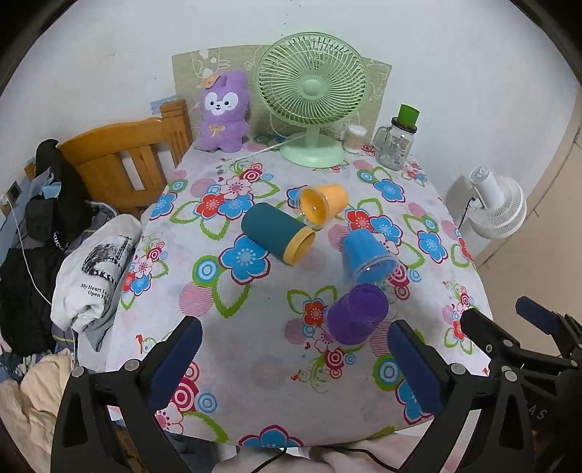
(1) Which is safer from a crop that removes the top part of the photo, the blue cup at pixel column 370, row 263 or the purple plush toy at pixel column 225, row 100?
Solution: the blue cup
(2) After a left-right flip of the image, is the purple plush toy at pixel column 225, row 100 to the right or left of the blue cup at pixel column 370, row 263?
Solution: right
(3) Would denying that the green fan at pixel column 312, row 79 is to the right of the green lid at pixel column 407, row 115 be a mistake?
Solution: no
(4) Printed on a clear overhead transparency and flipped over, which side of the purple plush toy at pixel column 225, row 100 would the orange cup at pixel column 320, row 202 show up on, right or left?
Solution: left
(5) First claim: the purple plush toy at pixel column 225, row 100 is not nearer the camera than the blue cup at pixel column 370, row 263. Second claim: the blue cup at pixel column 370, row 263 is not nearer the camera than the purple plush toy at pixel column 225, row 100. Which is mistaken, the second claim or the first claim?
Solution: the second claim
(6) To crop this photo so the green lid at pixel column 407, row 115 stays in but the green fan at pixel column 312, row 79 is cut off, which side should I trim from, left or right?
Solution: left
